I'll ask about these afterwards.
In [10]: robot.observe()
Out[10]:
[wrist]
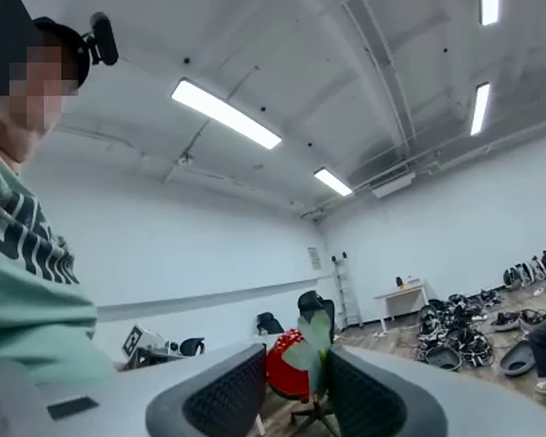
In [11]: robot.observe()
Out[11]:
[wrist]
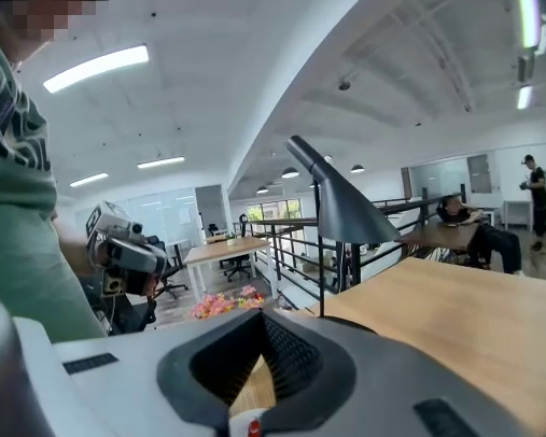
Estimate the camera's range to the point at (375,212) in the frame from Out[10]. About 14.5ft.
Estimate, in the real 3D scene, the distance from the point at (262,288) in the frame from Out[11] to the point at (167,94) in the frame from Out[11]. Looks like 12.6ft.
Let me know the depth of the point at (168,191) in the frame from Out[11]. Depth: 14.5ft.
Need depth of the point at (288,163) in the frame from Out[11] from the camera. The depth is 21.3ft.
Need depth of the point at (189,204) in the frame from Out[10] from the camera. Looks like 9.3ft.
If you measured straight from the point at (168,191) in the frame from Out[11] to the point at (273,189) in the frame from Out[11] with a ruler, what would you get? I get 12.7ft.
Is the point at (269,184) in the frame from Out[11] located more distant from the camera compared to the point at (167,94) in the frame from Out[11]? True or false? true
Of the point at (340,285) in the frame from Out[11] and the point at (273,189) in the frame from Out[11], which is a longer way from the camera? The point at (273,189) in the frame from Out[11] is further away.
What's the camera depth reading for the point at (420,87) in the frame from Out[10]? It's about 7.9ft away.
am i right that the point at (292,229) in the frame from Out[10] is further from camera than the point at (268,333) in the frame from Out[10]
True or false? true
